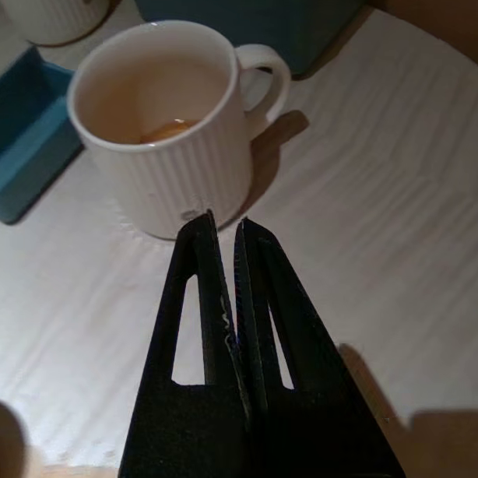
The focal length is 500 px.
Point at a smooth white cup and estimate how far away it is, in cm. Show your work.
Position in the image: (156, 77)
Edge pixels: (127, 215), (205, 26)
Span in pixels = √((205 − 127)² + (215 − 26)²) = 204 px
Physical span ≈ 11.5 cm
Depth = focal length × physical span ÷ span in pixels = 500 × 11.5 ÷ 204 = 28.2 cm
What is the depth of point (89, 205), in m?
0.353
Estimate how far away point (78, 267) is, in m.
0.329
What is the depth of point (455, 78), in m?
0.348
